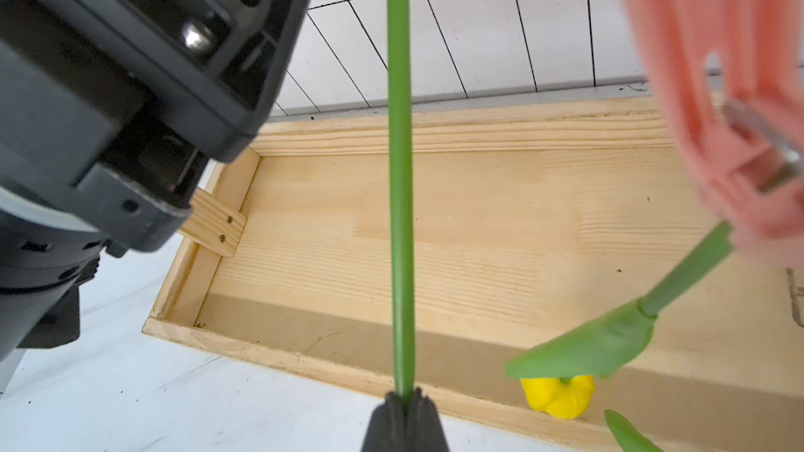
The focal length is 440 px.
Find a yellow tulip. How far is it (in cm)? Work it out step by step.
Location: (560, 398)
Edge pixels: (527, 399), (592, 396)
Size in the image = √((592 − 527)² + (399 − 396)²) = 65 px
True size ≈ 4.2 cm
Distance from the camera = focal length × true size / size in the image = 440 × 4.2 / 65 = 28.4 cm
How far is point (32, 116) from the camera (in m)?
0.08
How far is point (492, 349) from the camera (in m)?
0.35
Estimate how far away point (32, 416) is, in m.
0.53
